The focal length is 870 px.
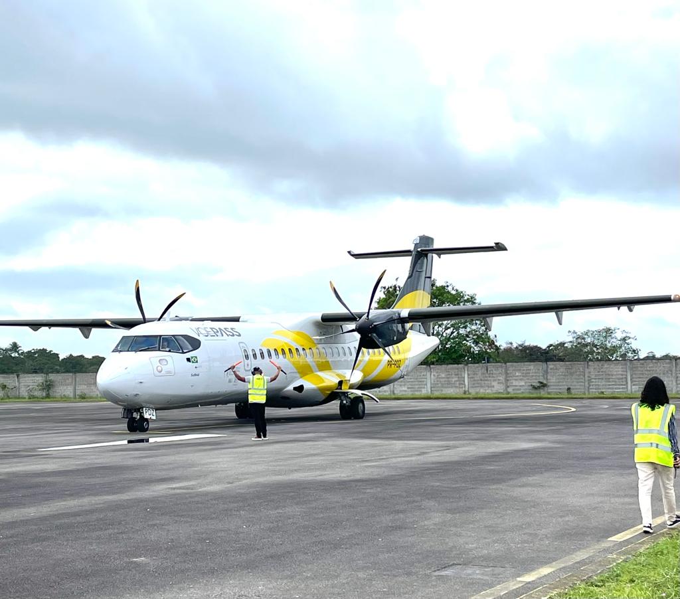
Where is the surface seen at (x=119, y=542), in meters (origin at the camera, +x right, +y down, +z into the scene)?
(-2.21, 2.43, 8.64)

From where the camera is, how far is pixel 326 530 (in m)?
9.18

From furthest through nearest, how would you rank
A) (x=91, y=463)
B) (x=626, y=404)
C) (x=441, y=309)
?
1. (x=626, y=404)
2. (x=441, y=309)
3. (x=91, y=463)

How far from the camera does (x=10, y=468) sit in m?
15.4

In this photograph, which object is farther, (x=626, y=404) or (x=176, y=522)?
(x=626, y=404)

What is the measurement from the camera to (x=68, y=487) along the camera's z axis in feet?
41.8

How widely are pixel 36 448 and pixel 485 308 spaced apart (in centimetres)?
1605

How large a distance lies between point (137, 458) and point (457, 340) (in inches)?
2491

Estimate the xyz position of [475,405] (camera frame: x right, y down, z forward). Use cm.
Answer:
(621, 487, 3978)

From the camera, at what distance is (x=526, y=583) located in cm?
688

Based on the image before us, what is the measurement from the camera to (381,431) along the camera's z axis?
23141 millimetres

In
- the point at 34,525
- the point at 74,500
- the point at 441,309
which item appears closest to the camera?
the point at 34,525

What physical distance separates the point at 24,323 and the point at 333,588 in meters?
33.2

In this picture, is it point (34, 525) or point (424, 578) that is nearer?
point (424, 578)

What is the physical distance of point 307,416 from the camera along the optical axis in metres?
33.5

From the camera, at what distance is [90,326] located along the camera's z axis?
3662cm

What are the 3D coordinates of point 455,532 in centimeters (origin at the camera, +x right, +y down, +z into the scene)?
(120, 242, 897)

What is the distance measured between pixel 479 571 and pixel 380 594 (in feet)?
3.69

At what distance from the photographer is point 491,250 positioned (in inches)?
1328

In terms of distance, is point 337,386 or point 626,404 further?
point 626,404

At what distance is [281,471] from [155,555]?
20.6 feet

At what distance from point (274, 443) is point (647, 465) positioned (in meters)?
11.8

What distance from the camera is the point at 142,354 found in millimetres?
23719
